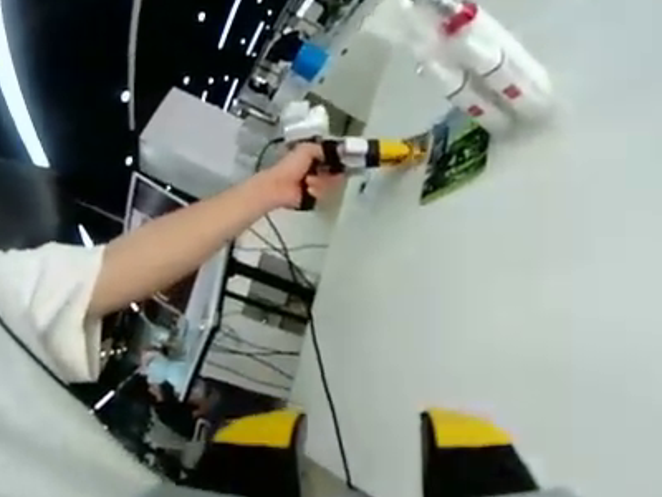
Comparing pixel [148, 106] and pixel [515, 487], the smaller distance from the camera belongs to pixel [515, 487].
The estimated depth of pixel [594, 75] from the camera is 227 mm.
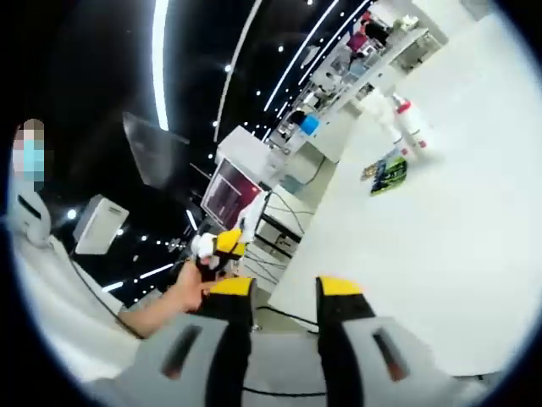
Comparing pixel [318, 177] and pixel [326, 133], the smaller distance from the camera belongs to pixel [326, 133].
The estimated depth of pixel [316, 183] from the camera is 3554 mm.
